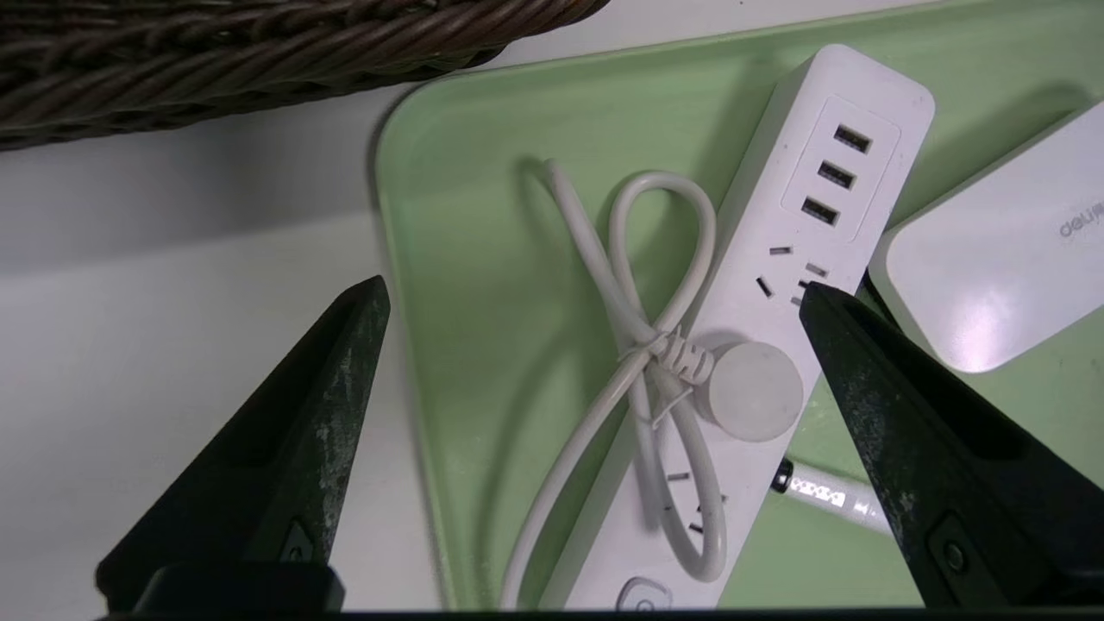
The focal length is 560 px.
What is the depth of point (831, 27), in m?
0.22
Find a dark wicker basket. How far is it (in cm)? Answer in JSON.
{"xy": [284, 70], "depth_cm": 12.7}
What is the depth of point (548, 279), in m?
0.22
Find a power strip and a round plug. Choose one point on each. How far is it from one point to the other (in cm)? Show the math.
Power strip: pixel (759, 328), depth: about 18.8 cm
Round plug: pixel (754, 391), depth: about 17.3 cm
Gap in the image plane: about 2.1 cm
Depth gap = 18.8 - 17.3 = 1.5 cm
Straight-line distance = sqrt(gap in the image plane^2 + depth gap^2) = sqrt(2.1^2 + 1.5^2) = 2.6 cm
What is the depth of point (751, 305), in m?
0.19
